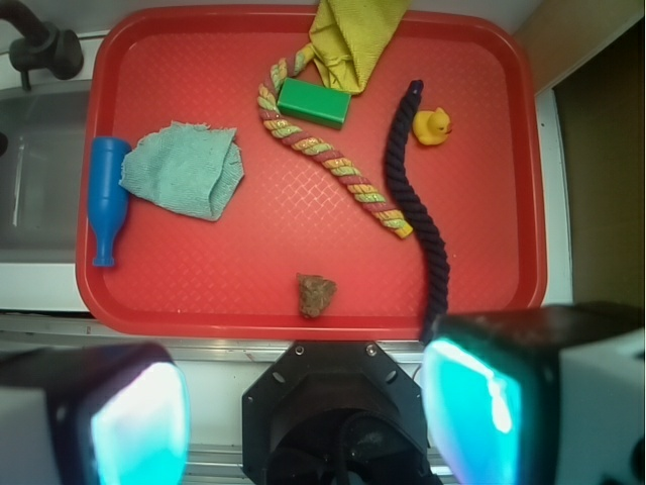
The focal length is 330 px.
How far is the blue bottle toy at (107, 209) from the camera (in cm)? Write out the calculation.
Actual span ≈ 10.4 cm
Endpoints: (105, 266), (110, 136)
Apparent span = √((110 − 105)² + (266 − 136)²) = 130 px
Distance = focal length × actual span ÷ apparent span = 330 × 10.4 ÷ 130 = 26.4 cm
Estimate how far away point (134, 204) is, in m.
0.286
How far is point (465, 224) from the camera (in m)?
0.292
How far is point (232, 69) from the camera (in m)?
0.302
